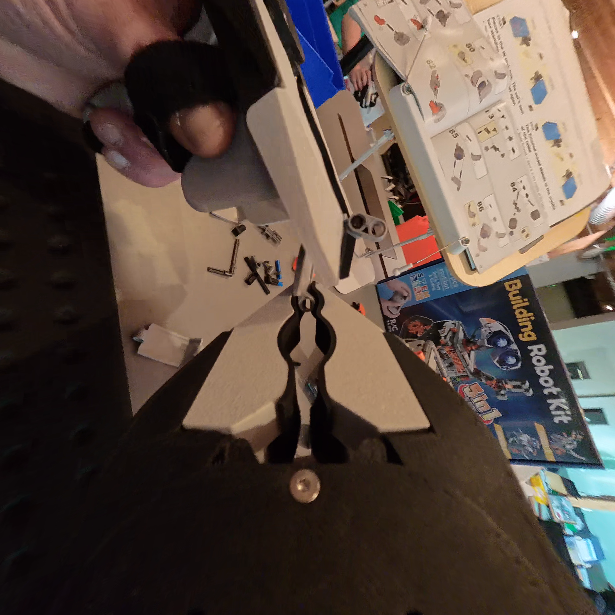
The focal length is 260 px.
Depth of the spot at pixel x=496, y=232 from the viewer? Roughly is fine.
=> 343 millimetres.
How far is the small grey pin at pixel x=305, y=303 from where the picture was taken? Roughly is fine.
=> 126 millimetres.
At what distance from the camera does the spot at pixel x=349, y=554 appear? Roughly is fine.
=> 41 millimetres.
Any idea how far the spot at pixel x=322, y=218 is from the small grey pin at pixel x=305, y=303? Roughly is fine.
=> 44 millimetres.
What is the Euclidean distance between the spot at pixel x=53, y=328 and the spot at pixel x=496, y=232? Roughly is fine.
=> 453 millimetres.
Distance of the spot at pixel x=322, y=218 from the lens? Roughly is fine.
=> 95 millimetres.
